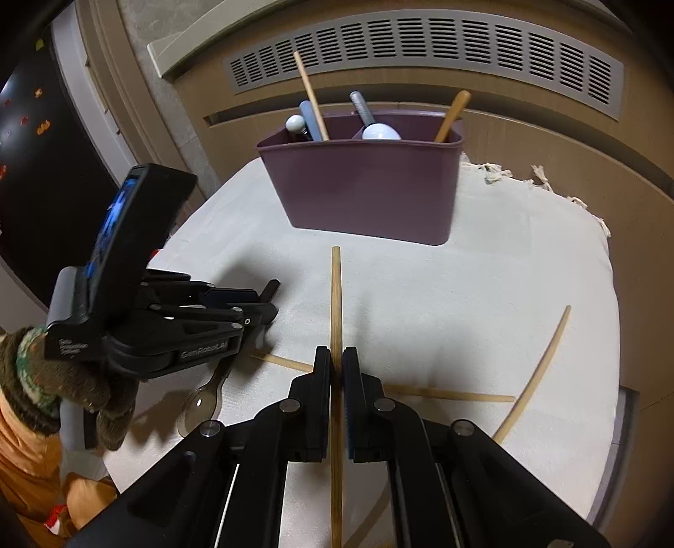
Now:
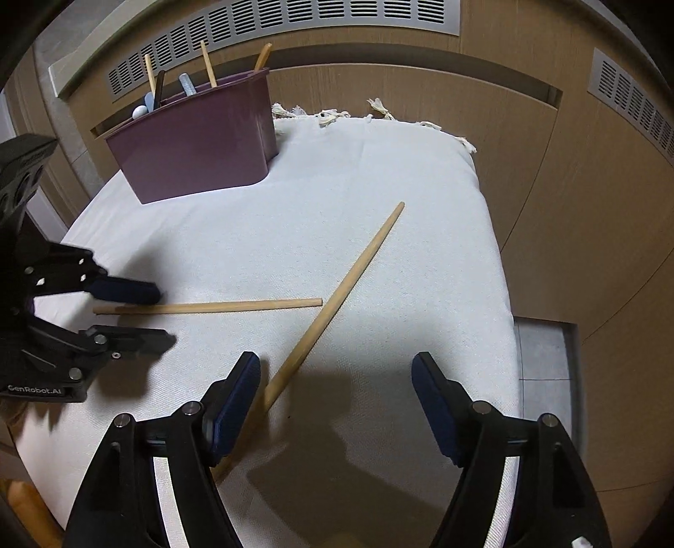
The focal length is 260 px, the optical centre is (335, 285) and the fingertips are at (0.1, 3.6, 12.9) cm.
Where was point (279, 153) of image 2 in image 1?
[455, 209]
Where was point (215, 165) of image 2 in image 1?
[402, 218]
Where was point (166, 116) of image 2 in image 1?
[351, 151]
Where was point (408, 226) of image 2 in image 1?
[573, 332]
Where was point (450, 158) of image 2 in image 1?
[596, 249]
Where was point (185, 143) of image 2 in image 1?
[372, 187]
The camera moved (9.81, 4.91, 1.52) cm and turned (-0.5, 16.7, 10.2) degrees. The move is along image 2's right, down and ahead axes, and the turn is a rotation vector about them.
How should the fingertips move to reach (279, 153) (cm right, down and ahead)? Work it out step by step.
Match in image 1: (455, 209)
Lens distortion: too large to triangulate
Estimated depth ≈ 26.6 cm
Right of the camera ≈ -6.4 cm
Down from the camera ≈ -15.2 cm
Offset = (right, down, depth) - fingertips = (-6.4, -15.2, 26.6) - (0.1, 3.6, 12.9) = (-6.5, -18.8, 13.7) cm
Between the fingers? no
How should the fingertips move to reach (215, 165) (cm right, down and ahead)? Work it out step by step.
Match in image 1: (402, 218)
Lens distortion: too large to triangulate
Estimated depth ≈ 21.1 cm
Right of the camera ≈ -11.6 cm
Down from the camera ≈ -11.5 cm
Offset = (right, down, depth) - fingertips = (-11.6, -11.5, 21.1) - (0.1, 3.6, 12.9) = (-11.7, -15.1, 8.2) cm
Between the fingers? no
